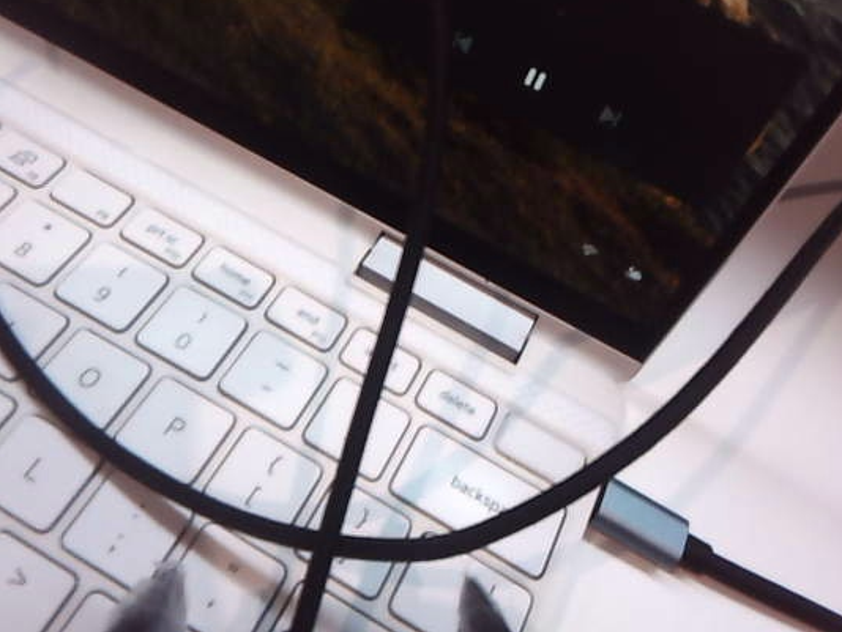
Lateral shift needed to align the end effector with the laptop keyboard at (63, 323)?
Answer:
0.055 m to the left
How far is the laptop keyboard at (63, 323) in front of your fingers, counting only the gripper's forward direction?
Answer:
About 0.053 m
